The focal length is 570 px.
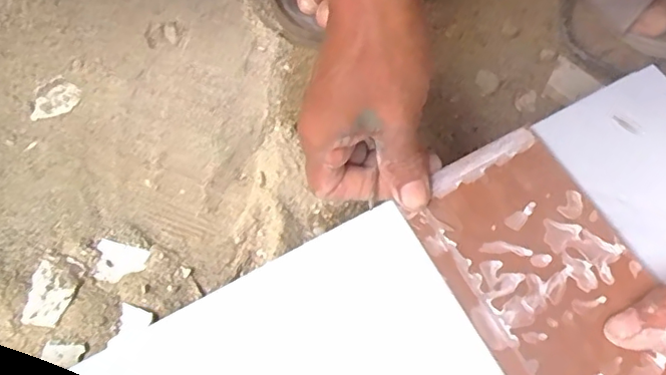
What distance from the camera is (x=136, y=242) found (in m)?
0.396

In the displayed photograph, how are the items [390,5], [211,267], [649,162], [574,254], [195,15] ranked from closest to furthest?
[390,5]
[574,254]
[649,162]
[211,267]
[195,15]

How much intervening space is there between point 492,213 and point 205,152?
0.212 m

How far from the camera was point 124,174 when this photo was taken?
41.1 centimetres

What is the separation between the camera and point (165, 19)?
17.52 inches

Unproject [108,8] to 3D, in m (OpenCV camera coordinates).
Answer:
(-0.175, -0.140, 0.443)

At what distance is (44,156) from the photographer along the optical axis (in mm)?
402

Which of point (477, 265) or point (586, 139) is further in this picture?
point (586, 139)

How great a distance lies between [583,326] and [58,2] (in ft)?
1.399

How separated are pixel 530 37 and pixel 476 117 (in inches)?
3.52

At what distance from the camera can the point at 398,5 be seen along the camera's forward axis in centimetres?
27.5

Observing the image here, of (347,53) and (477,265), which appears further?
(477,265)

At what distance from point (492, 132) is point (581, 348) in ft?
0.656

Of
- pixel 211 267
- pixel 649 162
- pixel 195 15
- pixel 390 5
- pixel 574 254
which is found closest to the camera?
pixel 390 5

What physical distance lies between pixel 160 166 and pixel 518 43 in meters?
0.304

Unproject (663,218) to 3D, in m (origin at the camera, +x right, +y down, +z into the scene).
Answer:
(0.191, 0.018, 0.328)

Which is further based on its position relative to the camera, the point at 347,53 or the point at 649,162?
the point at 649,162

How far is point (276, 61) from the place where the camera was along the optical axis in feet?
1.460

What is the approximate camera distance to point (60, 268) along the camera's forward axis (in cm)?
38.2

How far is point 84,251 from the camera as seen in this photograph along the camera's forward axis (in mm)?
388

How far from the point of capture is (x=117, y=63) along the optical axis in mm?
429

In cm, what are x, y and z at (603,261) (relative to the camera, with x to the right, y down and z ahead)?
(14.8, 4.0, 31.1)

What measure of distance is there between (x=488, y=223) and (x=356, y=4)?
142 millimetres
